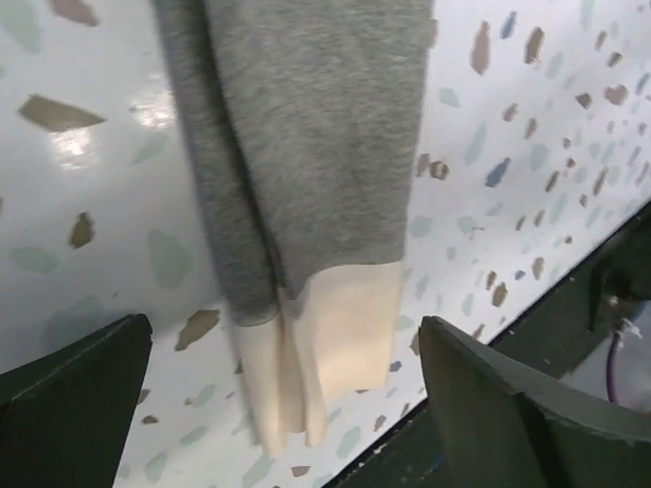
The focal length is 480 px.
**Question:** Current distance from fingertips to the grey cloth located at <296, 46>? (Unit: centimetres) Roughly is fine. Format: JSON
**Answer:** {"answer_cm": 8}

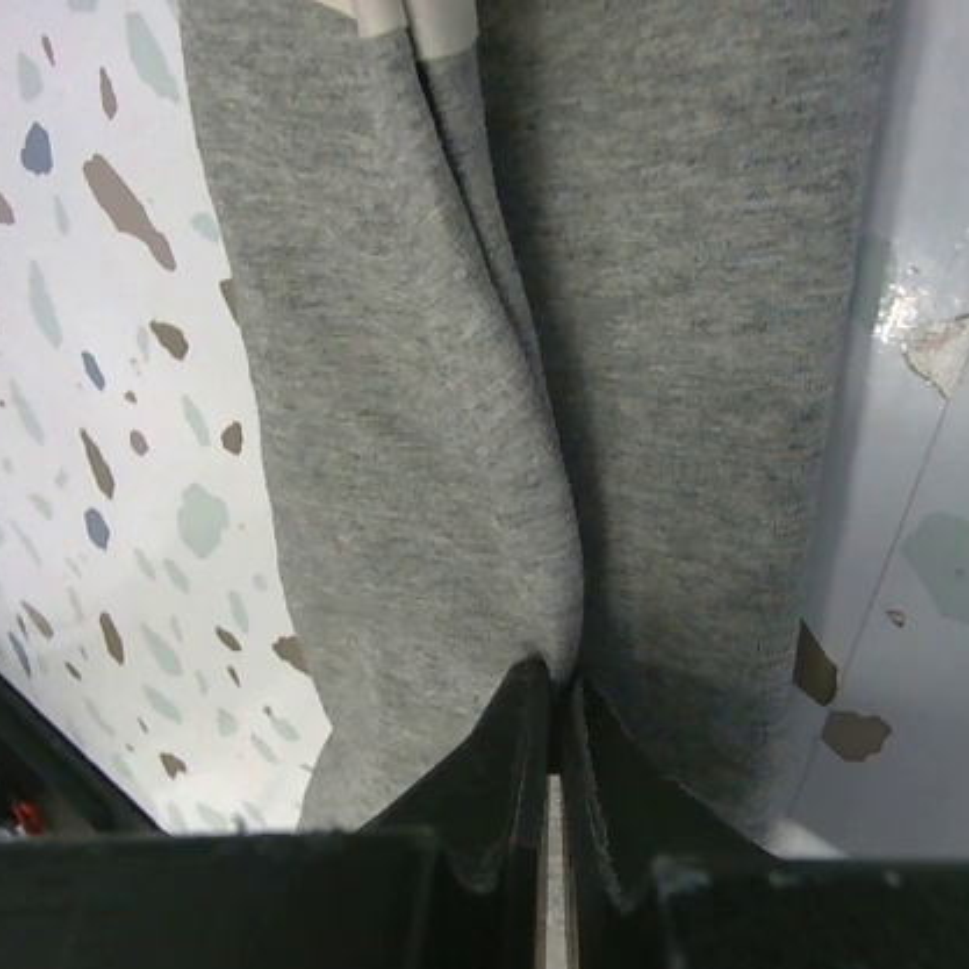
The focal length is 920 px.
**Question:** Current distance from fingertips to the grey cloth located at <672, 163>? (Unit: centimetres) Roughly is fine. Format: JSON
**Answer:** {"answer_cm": 8}

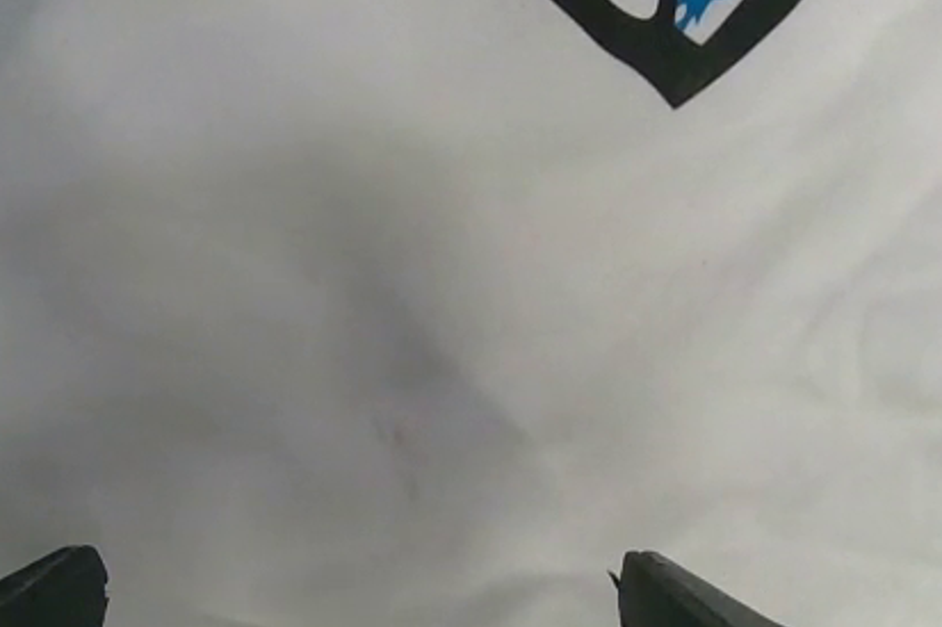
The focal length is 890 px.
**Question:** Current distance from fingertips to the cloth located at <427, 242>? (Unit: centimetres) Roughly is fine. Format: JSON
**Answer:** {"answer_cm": 6}

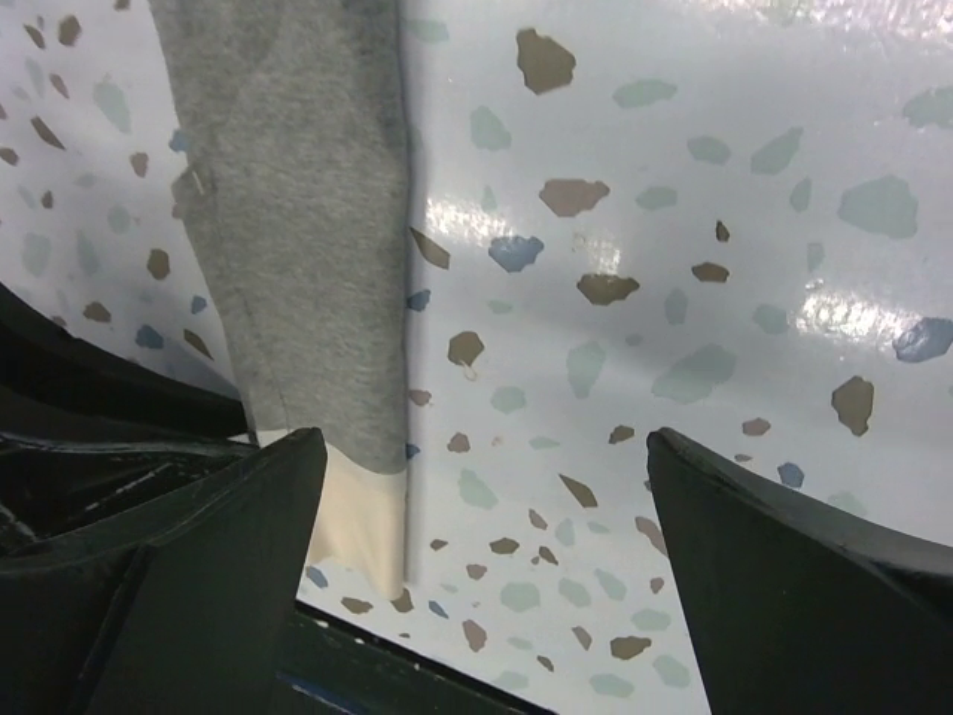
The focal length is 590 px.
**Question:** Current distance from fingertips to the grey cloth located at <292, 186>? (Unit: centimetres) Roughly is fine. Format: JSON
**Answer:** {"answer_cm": 13}

